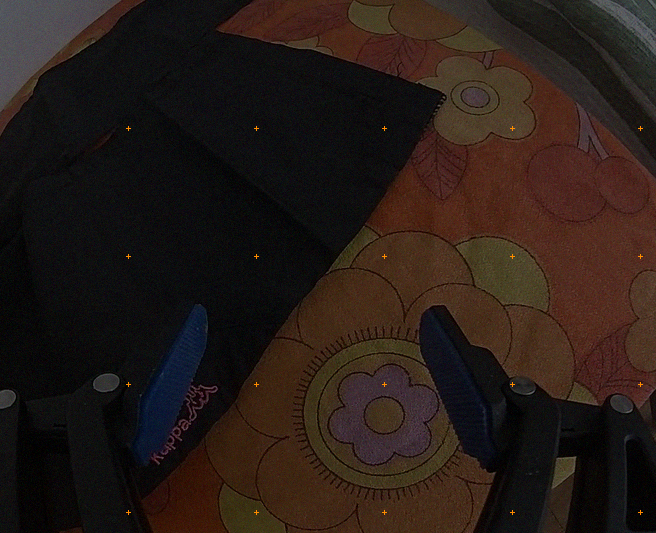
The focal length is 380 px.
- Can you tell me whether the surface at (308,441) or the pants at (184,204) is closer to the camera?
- The surface at (308,441)
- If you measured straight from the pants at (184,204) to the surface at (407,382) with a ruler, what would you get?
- 13.9 centimeters
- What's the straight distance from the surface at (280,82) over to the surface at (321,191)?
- 8.7 centimeters
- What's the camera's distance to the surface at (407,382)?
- 13.8 centimeters
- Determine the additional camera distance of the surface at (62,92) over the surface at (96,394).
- 20.0 centimeters
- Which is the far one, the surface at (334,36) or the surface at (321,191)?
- The surface at (334,36)
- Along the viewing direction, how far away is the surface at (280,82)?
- 20.5 centimeters
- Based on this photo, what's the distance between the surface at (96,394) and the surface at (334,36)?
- 23.6 centimeters
